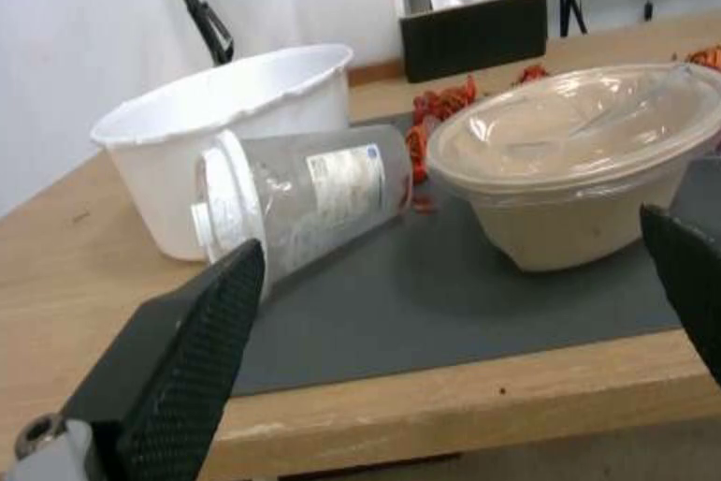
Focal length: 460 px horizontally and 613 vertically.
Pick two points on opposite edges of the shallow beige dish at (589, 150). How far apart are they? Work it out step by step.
Real size: about 12.7 cm
Opposite edges: (563, 76), (623, 245)
Size in pixels = sqrt((623 - 563)^2 + (245 - 76)^2) = 179 px
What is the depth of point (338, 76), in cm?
38.8
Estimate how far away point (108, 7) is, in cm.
79.8
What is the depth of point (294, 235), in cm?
30.6
